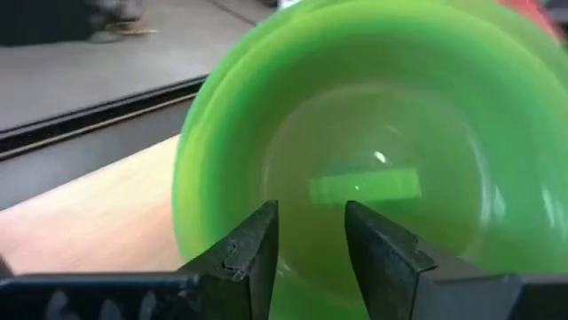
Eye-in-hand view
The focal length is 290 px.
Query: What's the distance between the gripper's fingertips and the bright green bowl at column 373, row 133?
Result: 4.3 cm.
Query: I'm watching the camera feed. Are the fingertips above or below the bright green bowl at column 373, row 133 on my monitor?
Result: Below.
